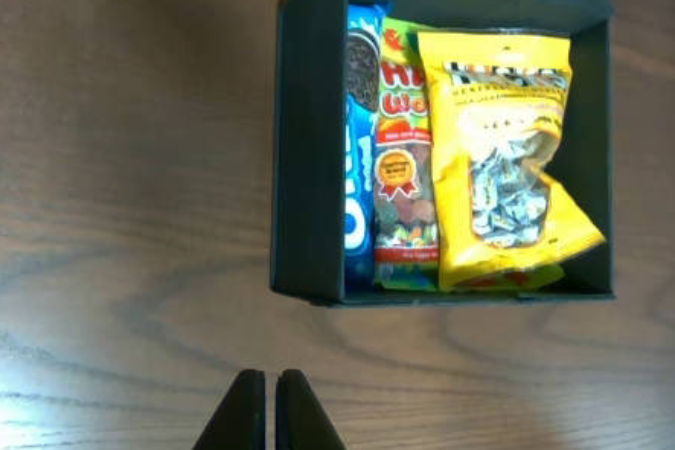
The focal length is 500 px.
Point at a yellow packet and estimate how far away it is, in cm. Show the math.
Position in the image: (515, 226)
Opposite edges: (501, 32), (522, 269)
Span in the image = √((522 − 501)² + (269 − 32)²) = 238 px
Physical span ≈ 15.2 cm
Depth = focal length × physical span ÷ span in the image = 500 × 15.2 ÷ 238 = 31.9 cm
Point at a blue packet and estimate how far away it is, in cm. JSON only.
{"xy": [366, 17], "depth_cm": 28.5}
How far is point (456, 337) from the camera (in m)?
0.355
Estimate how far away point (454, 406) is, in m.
0.352
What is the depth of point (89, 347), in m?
0.266
